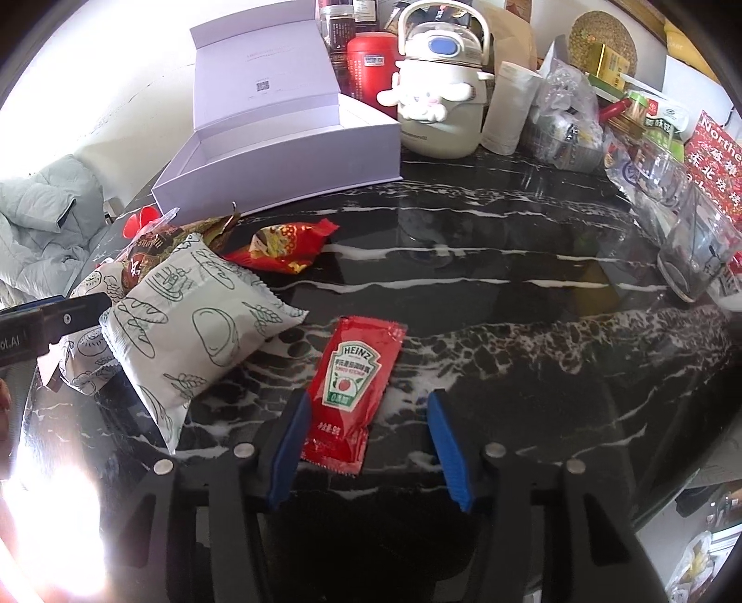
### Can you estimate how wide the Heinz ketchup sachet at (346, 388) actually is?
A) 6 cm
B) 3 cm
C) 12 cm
B

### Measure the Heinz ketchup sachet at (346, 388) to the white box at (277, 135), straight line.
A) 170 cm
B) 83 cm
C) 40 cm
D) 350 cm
C

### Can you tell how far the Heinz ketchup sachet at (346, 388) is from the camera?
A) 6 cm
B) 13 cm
B

